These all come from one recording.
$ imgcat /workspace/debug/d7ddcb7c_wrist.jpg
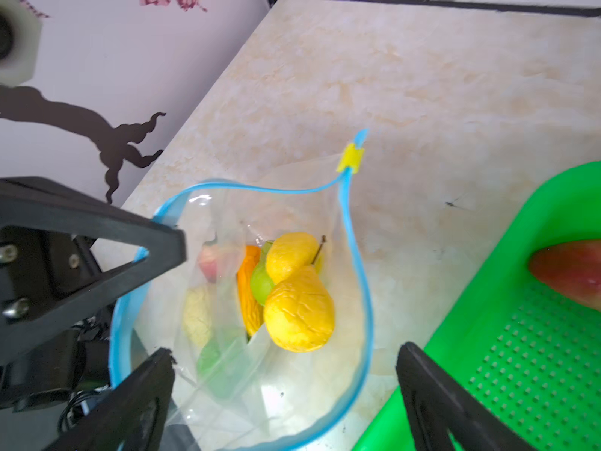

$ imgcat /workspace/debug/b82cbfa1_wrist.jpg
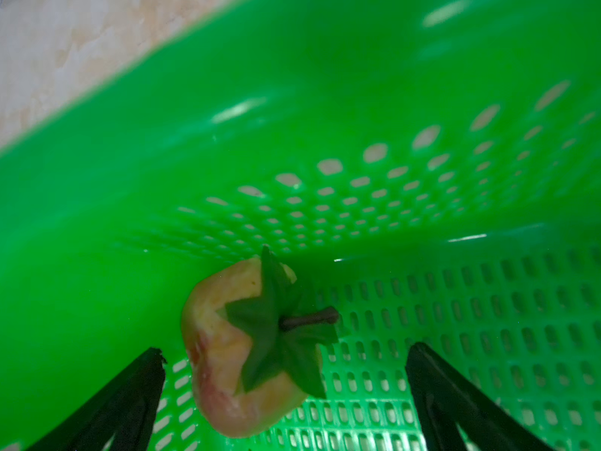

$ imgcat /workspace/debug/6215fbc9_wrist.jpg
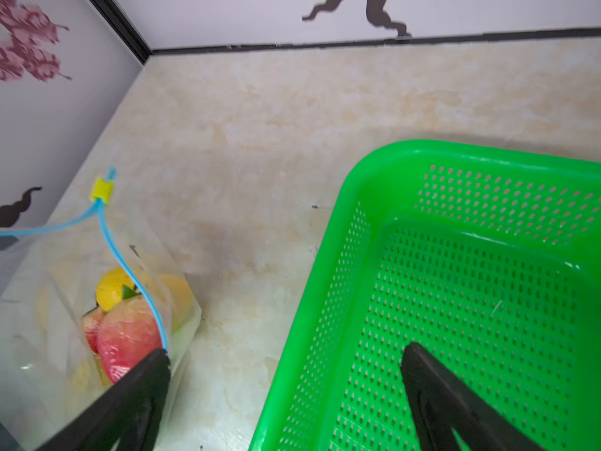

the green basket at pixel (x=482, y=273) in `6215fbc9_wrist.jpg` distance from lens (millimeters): 274
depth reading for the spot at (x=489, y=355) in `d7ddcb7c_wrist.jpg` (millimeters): 259
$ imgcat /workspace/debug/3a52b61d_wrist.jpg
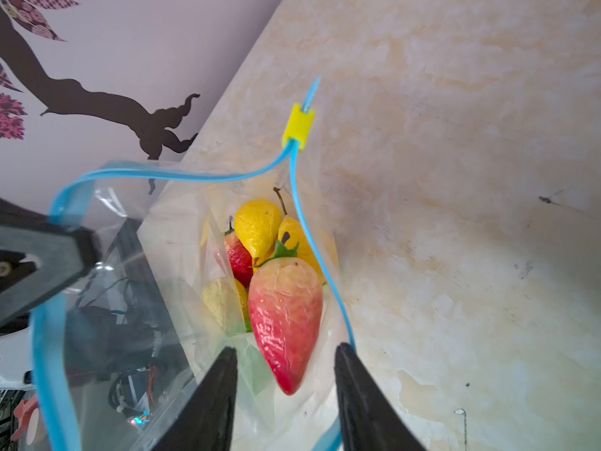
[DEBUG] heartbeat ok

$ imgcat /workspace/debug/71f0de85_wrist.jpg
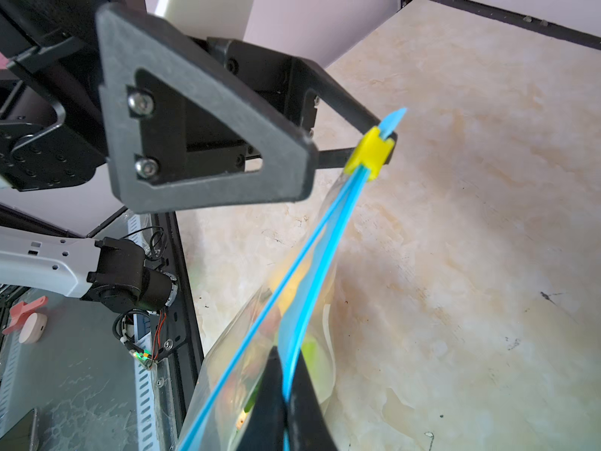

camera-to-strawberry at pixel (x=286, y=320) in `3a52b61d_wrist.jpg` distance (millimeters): 144
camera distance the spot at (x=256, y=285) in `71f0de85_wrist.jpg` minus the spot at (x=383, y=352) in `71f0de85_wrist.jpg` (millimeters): 97
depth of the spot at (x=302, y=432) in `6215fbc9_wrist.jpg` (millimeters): 232
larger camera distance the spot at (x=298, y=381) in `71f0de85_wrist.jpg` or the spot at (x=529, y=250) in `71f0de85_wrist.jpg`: spot at (x=529, y=250) in `71f0de85_wrist.jpg`
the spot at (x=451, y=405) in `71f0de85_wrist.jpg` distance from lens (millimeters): 275
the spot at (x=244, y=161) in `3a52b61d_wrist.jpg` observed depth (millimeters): 431
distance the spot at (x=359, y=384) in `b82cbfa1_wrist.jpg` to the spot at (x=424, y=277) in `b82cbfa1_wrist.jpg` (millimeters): 54
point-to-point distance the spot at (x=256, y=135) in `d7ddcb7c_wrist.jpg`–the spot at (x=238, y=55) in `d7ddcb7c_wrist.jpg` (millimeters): 242
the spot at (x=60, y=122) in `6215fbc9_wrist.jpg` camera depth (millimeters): 517
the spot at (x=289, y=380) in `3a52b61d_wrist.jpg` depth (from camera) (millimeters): 143
